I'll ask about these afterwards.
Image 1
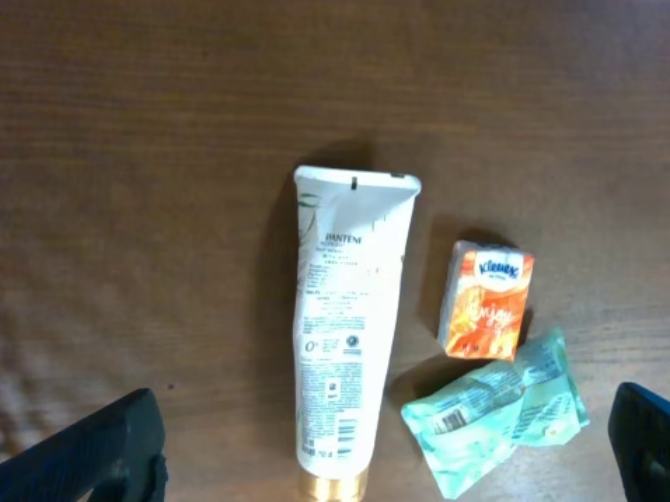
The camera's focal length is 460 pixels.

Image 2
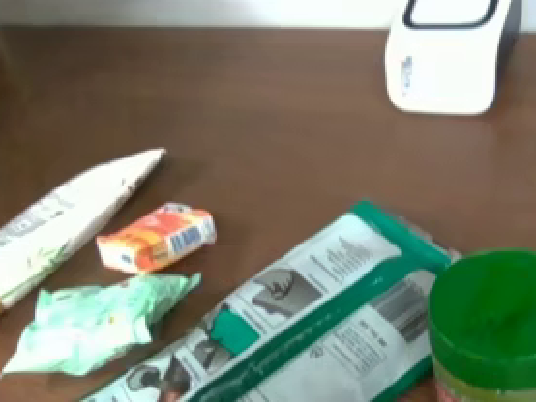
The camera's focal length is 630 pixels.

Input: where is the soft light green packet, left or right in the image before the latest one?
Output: Right
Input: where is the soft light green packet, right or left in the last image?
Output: Left
